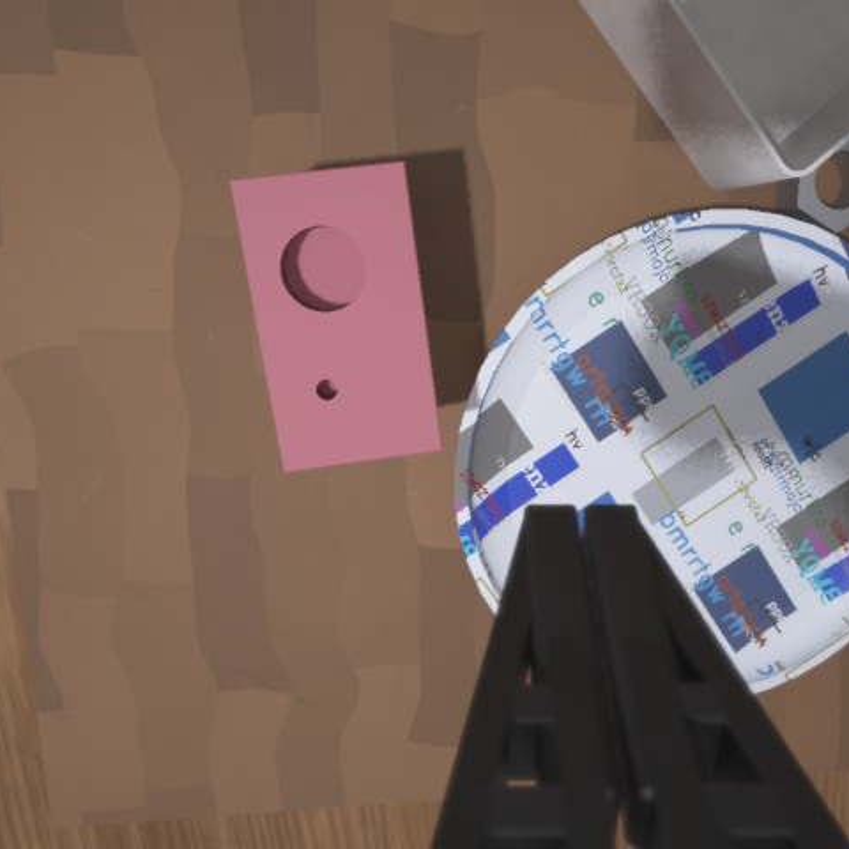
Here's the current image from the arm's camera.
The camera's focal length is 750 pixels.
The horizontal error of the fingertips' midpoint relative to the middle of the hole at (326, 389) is 0.042 m.
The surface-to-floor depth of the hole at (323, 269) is 0.012 m.
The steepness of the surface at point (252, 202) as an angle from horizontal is 0 degrees.
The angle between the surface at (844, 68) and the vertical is 90 degrees.
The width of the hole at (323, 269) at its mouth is 0.024 m.
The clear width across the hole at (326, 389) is 0.006 m.
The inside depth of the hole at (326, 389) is 0.009 m.
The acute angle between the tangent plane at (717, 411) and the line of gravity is 90 degrees.
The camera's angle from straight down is 13 degrees.
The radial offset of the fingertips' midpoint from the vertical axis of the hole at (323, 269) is 0.049 m.
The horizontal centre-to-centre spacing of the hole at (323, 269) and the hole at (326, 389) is 0.034 m.
